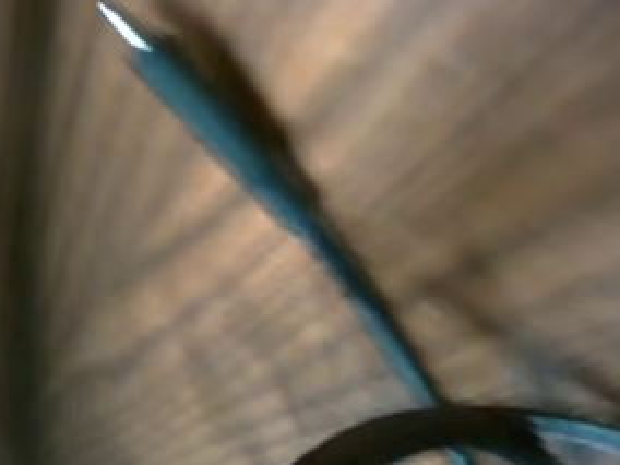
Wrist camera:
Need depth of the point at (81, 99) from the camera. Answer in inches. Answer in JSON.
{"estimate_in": 5.1}
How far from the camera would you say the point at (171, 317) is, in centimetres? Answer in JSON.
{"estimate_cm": 15.6}
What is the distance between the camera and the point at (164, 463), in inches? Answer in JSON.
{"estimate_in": 8.0}
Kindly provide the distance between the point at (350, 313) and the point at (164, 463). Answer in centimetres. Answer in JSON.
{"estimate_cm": 10.9}
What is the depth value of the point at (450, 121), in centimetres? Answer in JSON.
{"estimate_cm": 9.3}
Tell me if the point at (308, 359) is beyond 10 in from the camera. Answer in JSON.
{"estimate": false}
